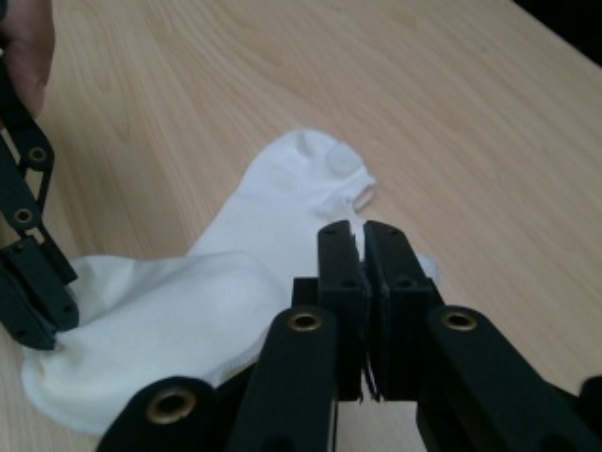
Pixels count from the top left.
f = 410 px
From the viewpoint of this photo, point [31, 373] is 16.2 centimetres away.
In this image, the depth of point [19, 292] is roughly 14.7 centimetres.
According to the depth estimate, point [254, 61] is 32.2 centimetres from the camera.
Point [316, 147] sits 27.6 centimetres from the camera.
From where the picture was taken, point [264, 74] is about 31.4 centimetres away.
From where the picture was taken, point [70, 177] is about 23.3 centimetres away.
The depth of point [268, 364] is 6.0 centimetres.
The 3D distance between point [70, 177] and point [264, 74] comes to 15.7 centimetres.
